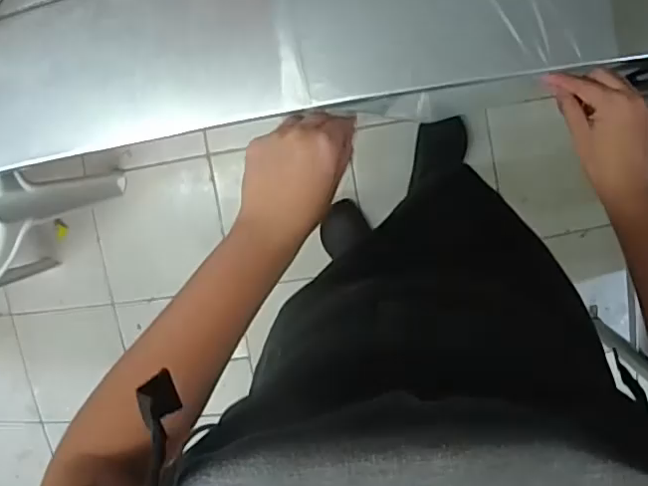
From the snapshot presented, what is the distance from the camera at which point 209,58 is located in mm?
487

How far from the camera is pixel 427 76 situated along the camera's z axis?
48.0 cm

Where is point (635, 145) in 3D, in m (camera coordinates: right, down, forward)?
(0.256, -0.074, 0.452)

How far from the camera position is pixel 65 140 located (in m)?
0.516

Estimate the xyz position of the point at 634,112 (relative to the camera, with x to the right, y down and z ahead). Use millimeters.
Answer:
(255, -101, 446)

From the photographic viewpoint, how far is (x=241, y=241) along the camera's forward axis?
447 millimetres

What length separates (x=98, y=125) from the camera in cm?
50.9

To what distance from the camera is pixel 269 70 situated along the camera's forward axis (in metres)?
0.485

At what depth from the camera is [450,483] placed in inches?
8.39

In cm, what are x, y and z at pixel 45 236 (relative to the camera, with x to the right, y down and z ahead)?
(-66.8, -0.3, 137.0)

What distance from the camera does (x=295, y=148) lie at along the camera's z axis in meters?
0.460

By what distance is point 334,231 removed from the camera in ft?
4.088
